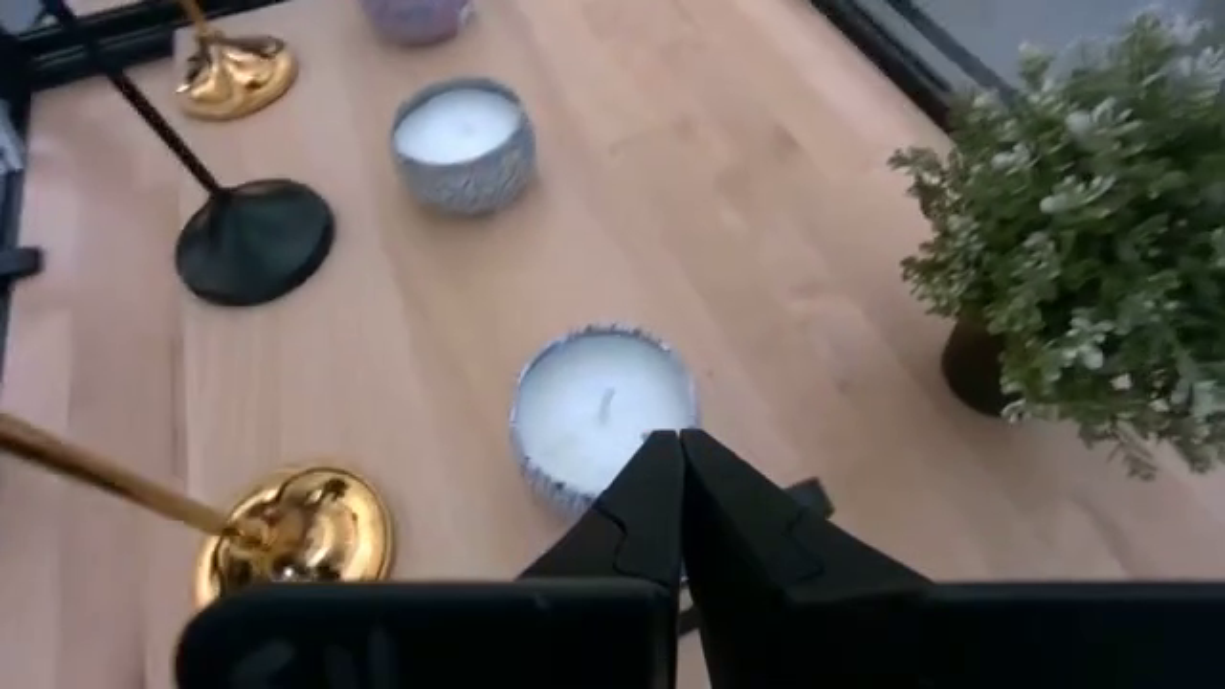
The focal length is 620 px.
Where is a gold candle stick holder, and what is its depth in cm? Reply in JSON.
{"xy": [240, 75], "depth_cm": 32.7}
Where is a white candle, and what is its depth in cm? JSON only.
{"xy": [466, 121], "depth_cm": 27.3}
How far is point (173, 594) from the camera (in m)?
0.35
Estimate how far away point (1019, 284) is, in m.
0.25
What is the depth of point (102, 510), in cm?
37.4
